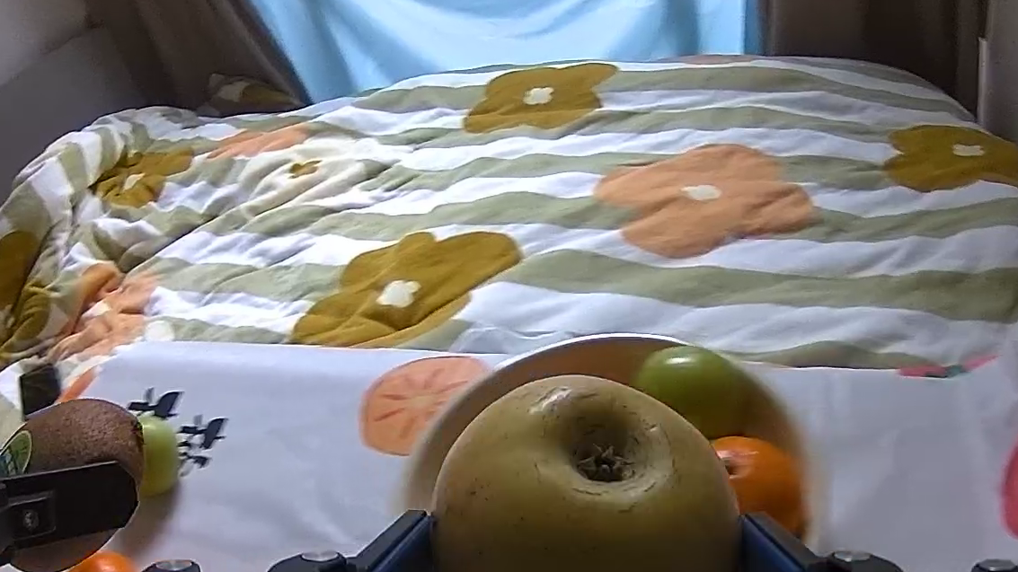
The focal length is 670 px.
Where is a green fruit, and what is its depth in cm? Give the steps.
Position in the image: (694, 378)
Edge pixels: (652, 353), (743, 416)
Apparent span = √((743 − 652)² + (416 − 353)²) = 111 px
Actual span ≈ 5.3 cm
Depth = focal length × actual span / apparent span = 670 × 5.3 / 111 = 32.0 cm
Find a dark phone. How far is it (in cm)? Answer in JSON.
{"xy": [38, 387], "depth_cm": 78.3}
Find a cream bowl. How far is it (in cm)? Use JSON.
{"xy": [783, 405], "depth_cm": 30.9}
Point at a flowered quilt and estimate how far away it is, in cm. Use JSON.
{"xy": [572, 216], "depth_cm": 83.8}
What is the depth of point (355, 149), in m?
1.113
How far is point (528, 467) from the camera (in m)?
0.112
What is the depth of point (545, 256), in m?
0.782
